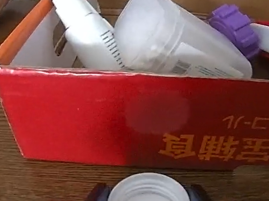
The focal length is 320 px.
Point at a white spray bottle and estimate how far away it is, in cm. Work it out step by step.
Pixel: (83, 31)
Edges: (65, 38), (100, 15)
Span in pixels = sqrt((100 - 65)^2 + (38 - 15)^2) = 42 px
True span: about 2.9 cm
Depth = focal length * true span / span in pixels = 320 * 2.9 / 42 = 22.1 cm
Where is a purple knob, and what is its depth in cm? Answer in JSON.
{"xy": [235, 29], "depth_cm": 23.8}
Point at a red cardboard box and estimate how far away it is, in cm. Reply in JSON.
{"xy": [194, 125], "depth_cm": 15.8}
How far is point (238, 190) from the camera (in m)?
0.176
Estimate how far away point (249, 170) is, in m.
0.187
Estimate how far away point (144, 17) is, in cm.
19.3
